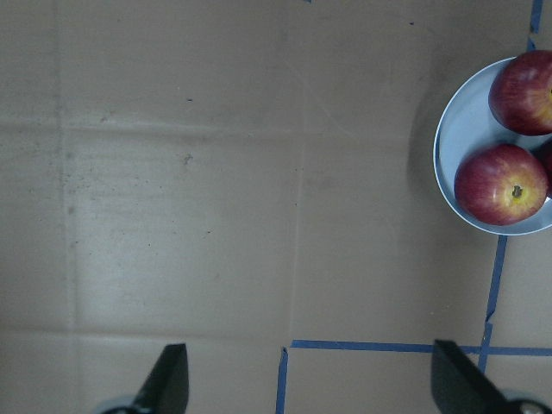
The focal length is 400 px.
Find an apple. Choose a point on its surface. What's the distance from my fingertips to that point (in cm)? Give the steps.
Where the fingertips would meet: at (308, 354), depth ≈ 16.0 cm
Apple: at (501, 181), depth ≈ 36.3 cm
Forward = object depth - fingertip depth = 36.3 - 16.0 = 20.3 cm
Right of the fingertips ≈ 19.0 cm
Down from the fingertips ≈ -8.1 cm
Straight-line distance = √(forward² + right² + down²) = √(20.3² + 19.0² + (-8.1)²) = 29.0 cm
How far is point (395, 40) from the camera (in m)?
0.406
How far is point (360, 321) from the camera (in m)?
0.460
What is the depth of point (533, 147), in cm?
41.4
